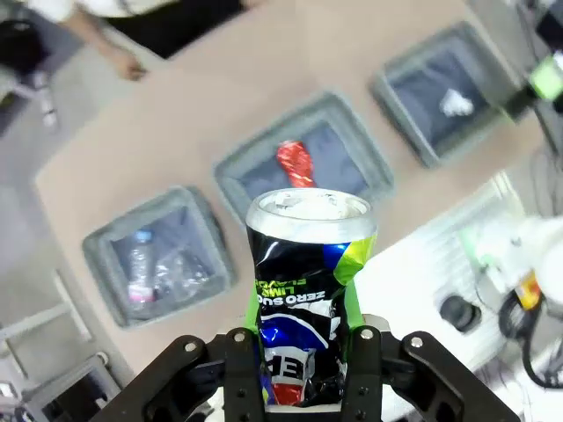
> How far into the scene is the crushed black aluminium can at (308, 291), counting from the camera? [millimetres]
About 109 mm from the camera.
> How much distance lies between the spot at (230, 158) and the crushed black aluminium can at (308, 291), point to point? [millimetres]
approx 502 mm
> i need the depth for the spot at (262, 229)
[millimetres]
I'd say 105 mm.
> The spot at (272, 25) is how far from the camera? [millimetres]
Roughly 622 mm.
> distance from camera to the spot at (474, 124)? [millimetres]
608 mm.
